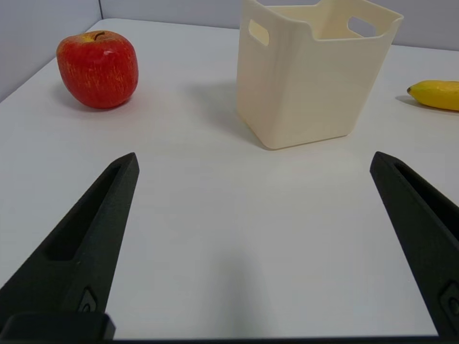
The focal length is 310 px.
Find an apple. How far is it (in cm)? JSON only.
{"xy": [95, 53], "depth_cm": 29.6}
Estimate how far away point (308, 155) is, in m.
0.31
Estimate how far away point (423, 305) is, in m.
0.20
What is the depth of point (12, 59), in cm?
35.4
